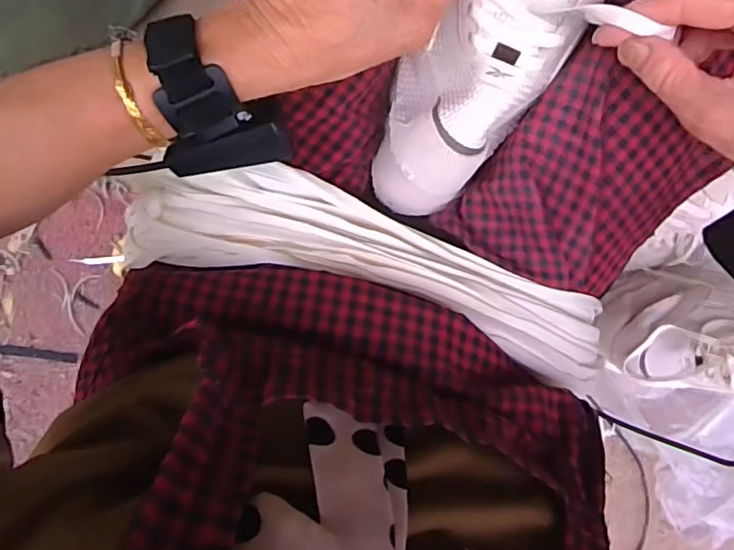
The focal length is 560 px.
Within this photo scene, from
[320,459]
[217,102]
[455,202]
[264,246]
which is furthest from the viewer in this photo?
[455,202]

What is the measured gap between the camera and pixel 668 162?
0.362 metres

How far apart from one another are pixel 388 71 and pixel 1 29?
1.398 ft

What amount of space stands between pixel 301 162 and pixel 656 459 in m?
0.732

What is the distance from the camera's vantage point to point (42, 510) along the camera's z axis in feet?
0.576

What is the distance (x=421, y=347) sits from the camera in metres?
0.321

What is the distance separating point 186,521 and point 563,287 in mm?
284

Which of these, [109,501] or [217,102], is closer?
[109,501]

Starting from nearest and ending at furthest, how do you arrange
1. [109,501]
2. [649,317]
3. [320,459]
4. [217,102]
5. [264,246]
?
[109,501]
[320,459]
[217,102]
[264,246]
[649,317]

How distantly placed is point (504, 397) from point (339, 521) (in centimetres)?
14.2

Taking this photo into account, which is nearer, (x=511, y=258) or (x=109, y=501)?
(x=109, y=501)

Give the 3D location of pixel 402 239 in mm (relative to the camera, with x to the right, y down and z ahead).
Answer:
(24, -24, 377)

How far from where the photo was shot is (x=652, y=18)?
0.270 m

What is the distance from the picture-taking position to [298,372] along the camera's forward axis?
27.1 centimetres

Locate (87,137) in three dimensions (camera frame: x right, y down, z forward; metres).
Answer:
(-0.131, -0.065, 0.262)

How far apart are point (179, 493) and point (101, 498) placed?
2.5 centimetres

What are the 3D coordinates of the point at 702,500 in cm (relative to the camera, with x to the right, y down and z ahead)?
(47.2, 31.7, 78.3)

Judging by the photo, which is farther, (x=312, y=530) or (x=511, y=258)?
(x=511, y=258)

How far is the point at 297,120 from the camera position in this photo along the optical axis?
14.53 inches

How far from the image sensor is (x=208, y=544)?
188mm

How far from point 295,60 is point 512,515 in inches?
9.60

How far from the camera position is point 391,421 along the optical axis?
0.265m

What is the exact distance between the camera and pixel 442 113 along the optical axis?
34.8 cm
